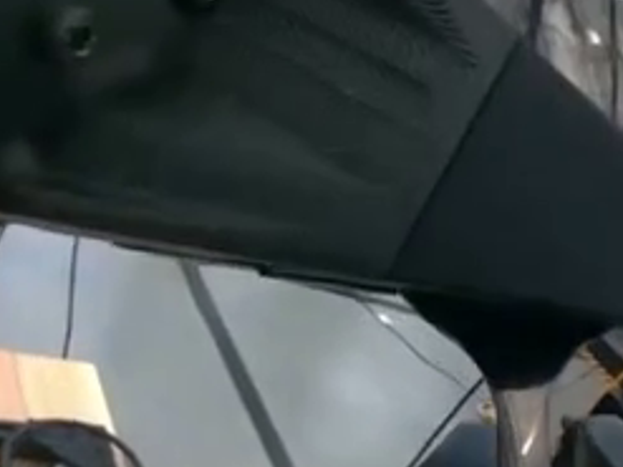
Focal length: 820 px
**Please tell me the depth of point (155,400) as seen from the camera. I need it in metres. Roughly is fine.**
2.16 metres or so.

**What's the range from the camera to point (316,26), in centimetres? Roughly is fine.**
Maybe 8 centimetres.

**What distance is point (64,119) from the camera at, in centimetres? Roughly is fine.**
Maybe 8 centimetres.

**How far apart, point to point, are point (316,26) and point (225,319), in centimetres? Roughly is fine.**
That's roughly 266 centimetres.

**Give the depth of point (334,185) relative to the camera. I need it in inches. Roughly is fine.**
Looks like 3 inches.

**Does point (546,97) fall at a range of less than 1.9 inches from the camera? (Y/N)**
N.

